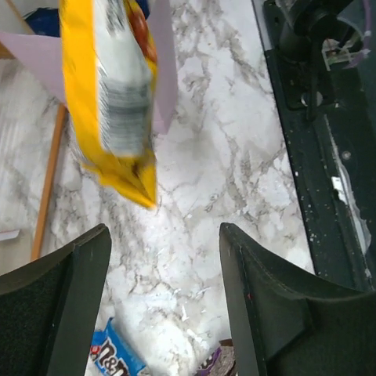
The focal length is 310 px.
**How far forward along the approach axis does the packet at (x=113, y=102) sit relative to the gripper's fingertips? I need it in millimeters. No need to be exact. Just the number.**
15

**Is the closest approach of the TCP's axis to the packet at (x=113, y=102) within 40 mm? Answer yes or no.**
No

